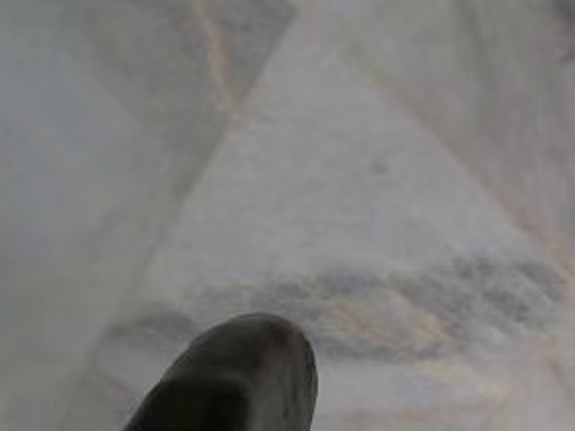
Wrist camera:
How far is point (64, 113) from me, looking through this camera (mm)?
approx. 751 mm
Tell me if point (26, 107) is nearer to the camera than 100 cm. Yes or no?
yes
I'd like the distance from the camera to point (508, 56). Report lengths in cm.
approx. 70.0 cm
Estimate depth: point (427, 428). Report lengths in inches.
approx. 25.5 in
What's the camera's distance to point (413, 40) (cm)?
approx. 71.6 cm
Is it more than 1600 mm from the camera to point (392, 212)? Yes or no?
no
